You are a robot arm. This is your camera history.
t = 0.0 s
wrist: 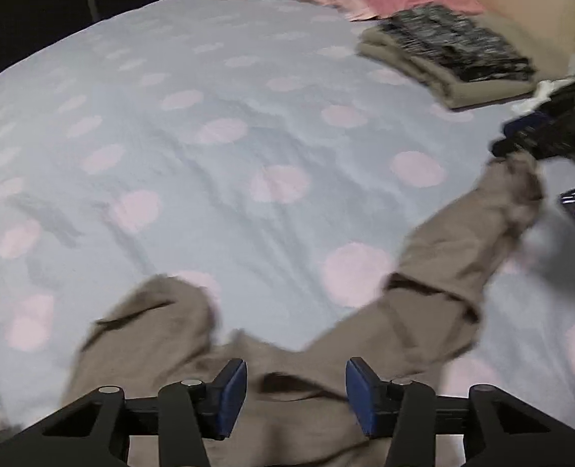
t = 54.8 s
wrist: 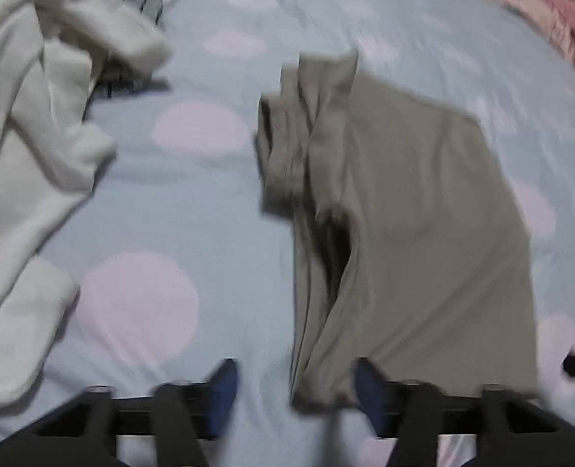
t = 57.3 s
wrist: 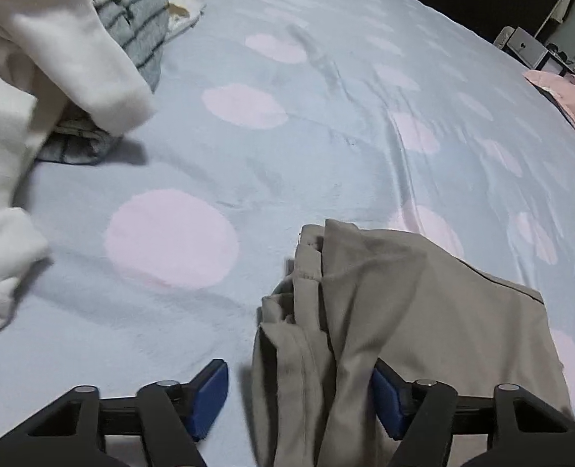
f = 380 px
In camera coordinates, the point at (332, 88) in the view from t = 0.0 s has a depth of 597 millimeters.
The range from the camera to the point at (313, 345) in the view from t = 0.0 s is 288 millimeters.
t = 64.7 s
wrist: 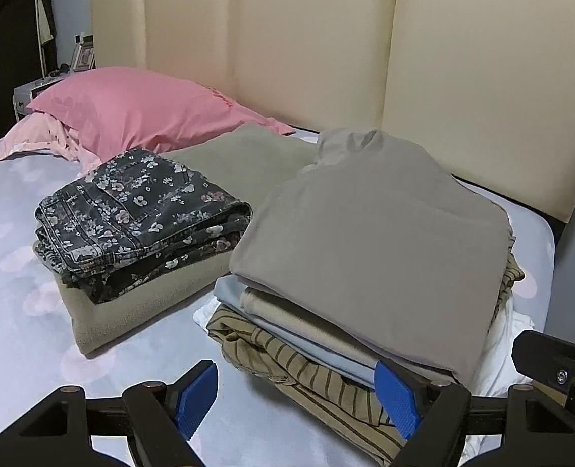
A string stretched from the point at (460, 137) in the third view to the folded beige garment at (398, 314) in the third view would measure 330 millimeters.
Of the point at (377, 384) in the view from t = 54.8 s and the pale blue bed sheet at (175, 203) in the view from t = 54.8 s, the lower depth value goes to the point at (377, 384) in the view from t = 54.8 s.
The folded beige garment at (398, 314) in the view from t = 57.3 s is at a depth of 169 millimeters.
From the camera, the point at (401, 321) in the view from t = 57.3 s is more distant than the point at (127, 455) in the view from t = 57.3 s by 49 millimeters.
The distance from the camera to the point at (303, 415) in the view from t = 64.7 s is 315 millimeters.
